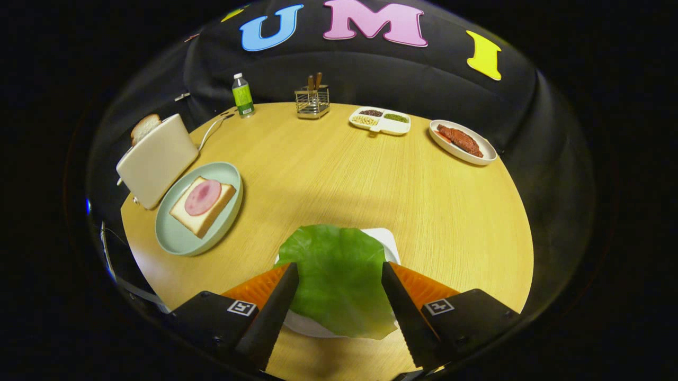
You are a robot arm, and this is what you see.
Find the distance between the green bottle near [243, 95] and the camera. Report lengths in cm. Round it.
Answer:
43
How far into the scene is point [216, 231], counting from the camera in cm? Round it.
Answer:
17
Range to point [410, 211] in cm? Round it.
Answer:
24
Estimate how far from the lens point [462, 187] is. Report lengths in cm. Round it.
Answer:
28
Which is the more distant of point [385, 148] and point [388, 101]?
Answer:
point [388, 101]
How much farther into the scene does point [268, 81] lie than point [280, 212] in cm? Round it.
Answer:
30
